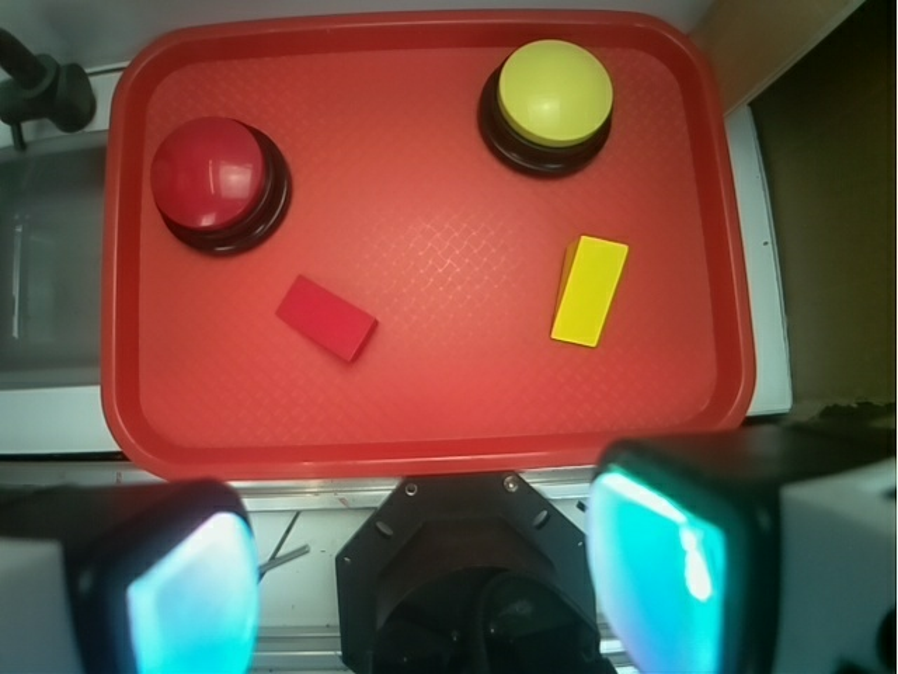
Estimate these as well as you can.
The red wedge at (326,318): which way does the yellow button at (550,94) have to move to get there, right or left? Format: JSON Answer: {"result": "left"}
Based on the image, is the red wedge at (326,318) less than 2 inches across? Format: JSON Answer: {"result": true}
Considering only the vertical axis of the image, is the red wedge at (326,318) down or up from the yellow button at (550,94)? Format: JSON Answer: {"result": "down"}
